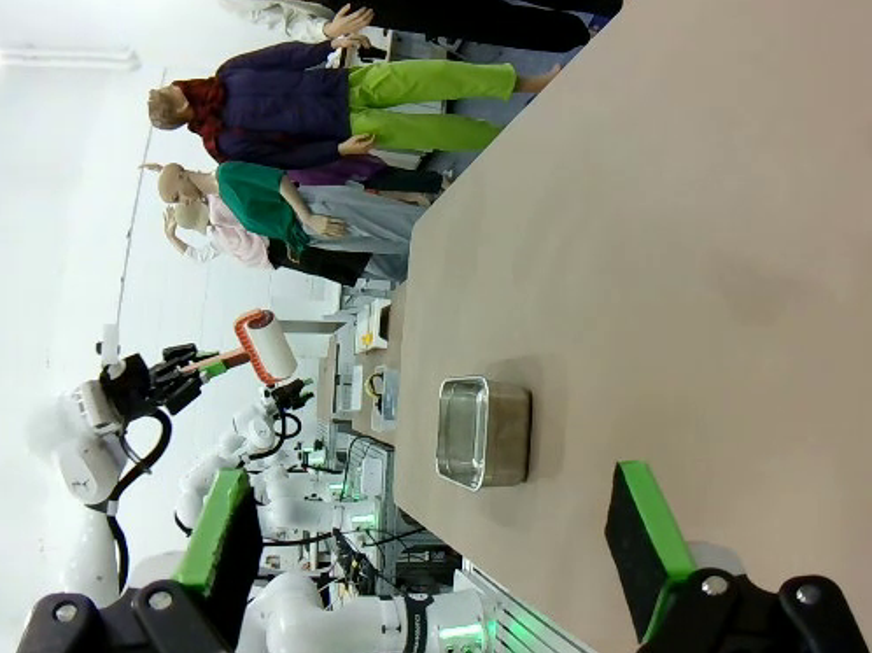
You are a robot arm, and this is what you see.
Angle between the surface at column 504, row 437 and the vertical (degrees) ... 11
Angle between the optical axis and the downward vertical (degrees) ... 74
